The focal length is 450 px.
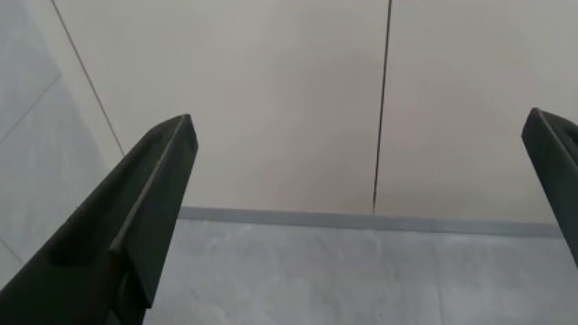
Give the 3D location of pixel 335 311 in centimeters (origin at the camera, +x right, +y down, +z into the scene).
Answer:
(7.7, 25.0, 75.7)

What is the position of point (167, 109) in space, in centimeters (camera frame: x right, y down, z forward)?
(-16.9, -7.5, 63.6)

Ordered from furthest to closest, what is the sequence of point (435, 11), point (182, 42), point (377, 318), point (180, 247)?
point (180, 247) > point (377, 318) > point (182, 42) > point (435, 11)

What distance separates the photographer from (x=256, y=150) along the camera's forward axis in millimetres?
675

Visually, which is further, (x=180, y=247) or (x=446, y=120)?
(x=180, y=247)

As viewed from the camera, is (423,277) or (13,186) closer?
(13,186)

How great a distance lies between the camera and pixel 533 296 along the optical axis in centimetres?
74.2

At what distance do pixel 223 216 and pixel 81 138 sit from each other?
0.313m

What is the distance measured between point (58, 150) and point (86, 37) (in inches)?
6.36

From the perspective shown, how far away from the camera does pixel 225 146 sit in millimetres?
676

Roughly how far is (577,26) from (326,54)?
285mm

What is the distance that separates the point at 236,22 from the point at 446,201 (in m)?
0.432

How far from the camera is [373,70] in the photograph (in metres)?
0.543

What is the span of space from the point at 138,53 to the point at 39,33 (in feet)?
0.397

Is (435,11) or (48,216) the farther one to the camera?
(48,216)

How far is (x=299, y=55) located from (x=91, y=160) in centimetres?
36.6

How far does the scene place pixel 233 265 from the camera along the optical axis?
0.832 metres

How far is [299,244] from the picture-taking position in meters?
0.850

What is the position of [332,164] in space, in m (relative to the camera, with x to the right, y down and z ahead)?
(0.065, 0.002, 0.676)

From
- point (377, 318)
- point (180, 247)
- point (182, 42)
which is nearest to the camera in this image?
point (182, 42)

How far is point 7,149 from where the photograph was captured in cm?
54.4

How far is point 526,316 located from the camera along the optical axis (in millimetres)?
720

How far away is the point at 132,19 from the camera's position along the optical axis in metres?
0.535
